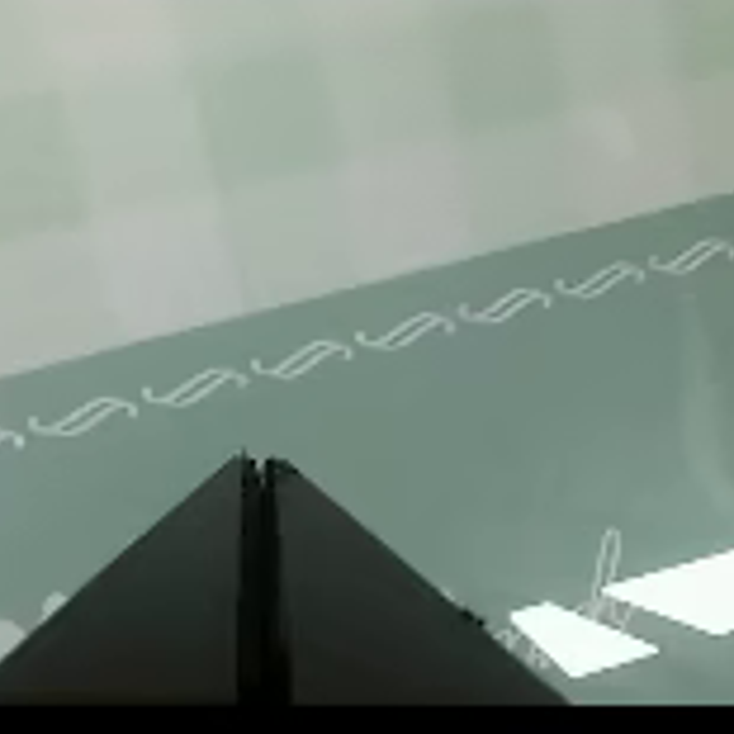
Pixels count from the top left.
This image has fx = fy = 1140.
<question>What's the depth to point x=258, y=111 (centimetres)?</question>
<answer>33.8 cm.</answer>
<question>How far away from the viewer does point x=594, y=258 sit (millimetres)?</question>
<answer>384 mm.</answer>
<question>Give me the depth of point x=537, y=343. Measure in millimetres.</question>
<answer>382 mm.</answer>
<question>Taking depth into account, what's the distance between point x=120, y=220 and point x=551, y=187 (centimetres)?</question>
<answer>14.0 cm.</answer>
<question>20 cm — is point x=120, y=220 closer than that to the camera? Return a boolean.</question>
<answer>False</answer>
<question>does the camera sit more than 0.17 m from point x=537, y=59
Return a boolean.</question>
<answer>True</answer>
